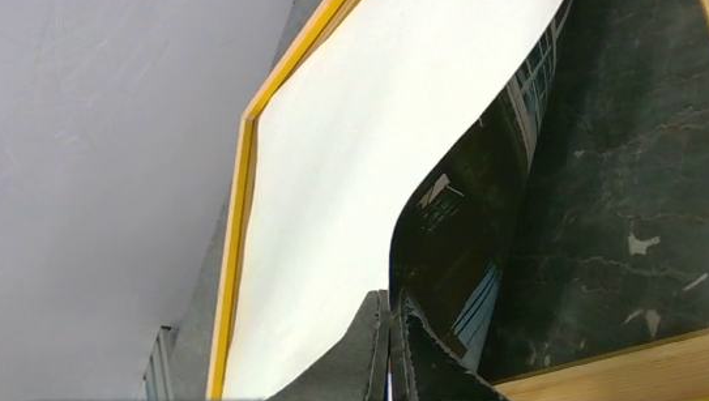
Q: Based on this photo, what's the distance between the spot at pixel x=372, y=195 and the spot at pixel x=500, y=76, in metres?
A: around 0.105 m
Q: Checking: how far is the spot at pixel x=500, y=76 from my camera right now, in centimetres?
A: around 25.0 cm
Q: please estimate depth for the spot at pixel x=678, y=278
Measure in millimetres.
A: around 158 mm
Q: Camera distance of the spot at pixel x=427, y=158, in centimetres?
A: around 28.5 cm
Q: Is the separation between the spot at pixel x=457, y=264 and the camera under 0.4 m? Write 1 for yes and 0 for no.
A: 1
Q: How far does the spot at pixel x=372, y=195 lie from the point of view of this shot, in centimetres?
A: around 32.4 cm
